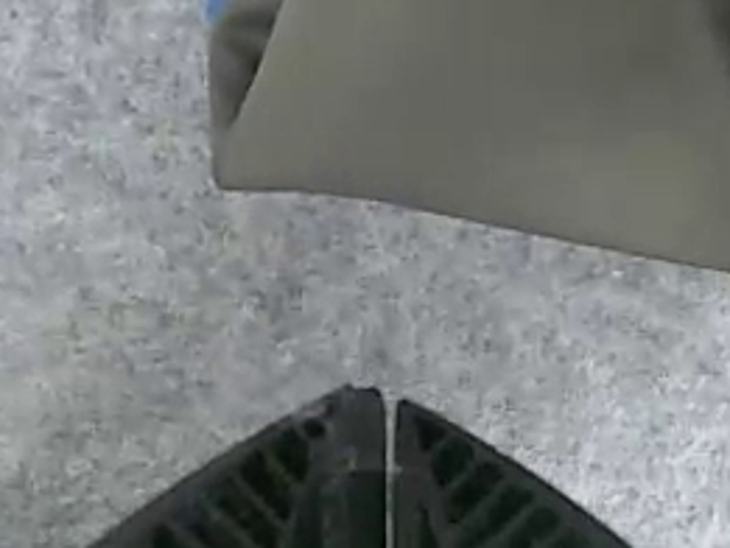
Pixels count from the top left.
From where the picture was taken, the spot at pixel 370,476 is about 125 millimetres away.
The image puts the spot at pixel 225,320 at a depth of 249 millimetres.
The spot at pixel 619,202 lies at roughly 186 millimetres from the camera.
